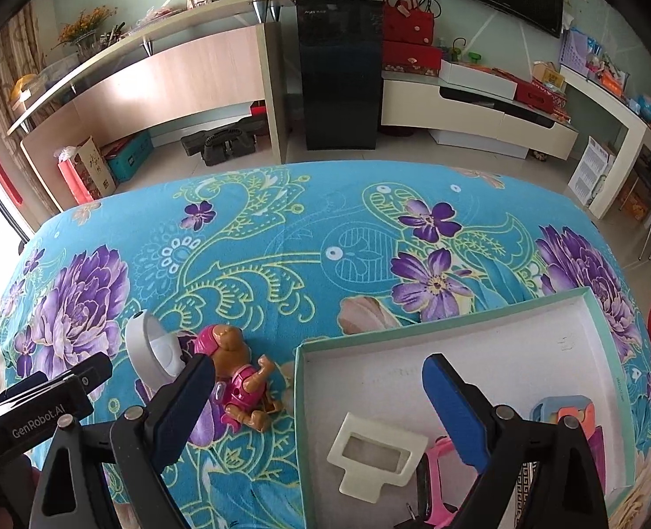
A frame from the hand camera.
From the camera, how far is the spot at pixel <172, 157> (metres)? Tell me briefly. 1.253 m.
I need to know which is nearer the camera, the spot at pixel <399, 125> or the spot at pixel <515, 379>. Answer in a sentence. The spot at pixel <515, 379> sits closer.
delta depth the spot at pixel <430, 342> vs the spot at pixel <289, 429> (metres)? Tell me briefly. 0.030 m farther.
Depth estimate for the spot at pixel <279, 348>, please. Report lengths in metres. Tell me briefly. 0.193 m, roughly.
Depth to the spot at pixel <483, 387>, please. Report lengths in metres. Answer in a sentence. The depth is 0.163 m.
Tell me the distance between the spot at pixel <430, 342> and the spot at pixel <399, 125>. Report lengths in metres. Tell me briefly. About 1.197 m, straight-line.
